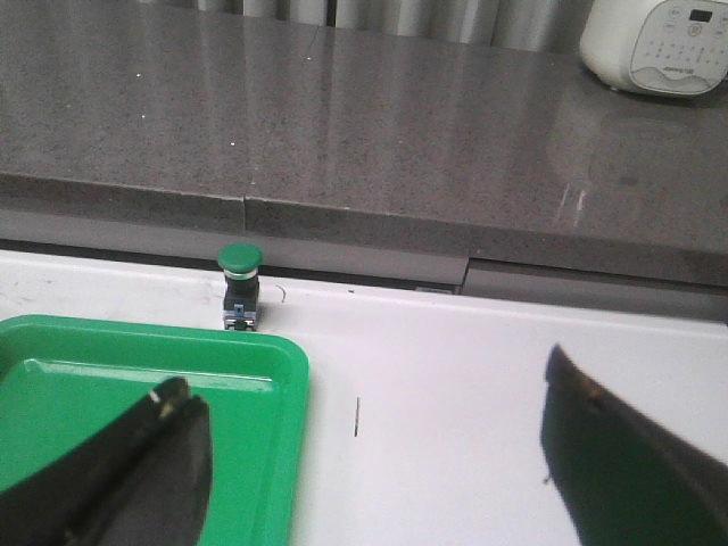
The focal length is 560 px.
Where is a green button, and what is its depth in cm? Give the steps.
Location: (239, 258)
Edges: (217, 258), (262, 258)
Size in pixels = 262 - 217 = 45 px
True size ~ 3.7 cm
Depth = focal length * true size / size in pixels = 560 * 3.7 / 45 = 46.0 cm
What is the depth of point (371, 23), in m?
1.06
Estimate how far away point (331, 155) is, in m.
0.61
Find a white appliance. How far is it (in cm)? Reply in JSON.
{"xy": [645, 46], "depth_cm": 80.0}
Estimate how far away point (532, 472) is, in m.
0.43
